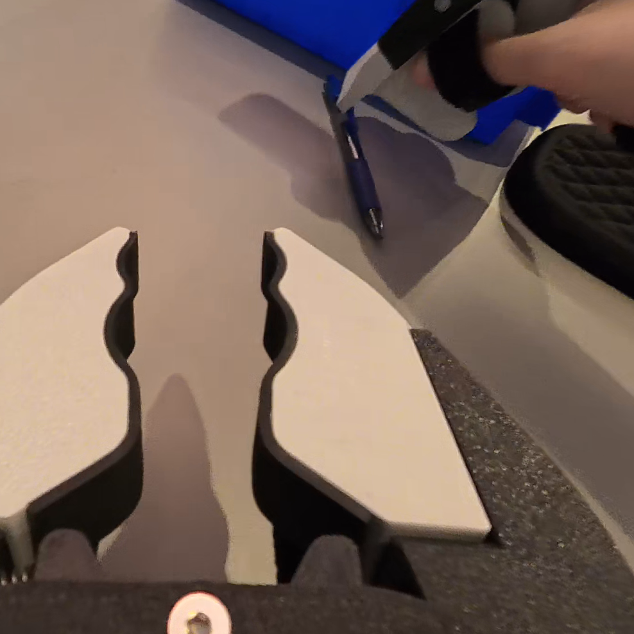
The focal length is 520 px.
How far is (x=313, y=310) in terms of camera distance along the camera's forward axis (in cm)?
10.1

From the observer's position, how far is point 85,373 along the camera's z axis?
3.06 inches

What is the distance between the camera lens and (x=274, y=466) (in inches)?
2.90

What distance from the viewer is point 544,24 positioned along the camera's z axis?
22.0 cm

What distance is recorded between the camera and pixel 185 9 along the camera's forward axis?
34.8 cm

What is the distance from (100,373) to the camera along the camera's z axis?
0.256 feet

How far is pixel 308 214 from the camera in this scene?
27.1 centimetres
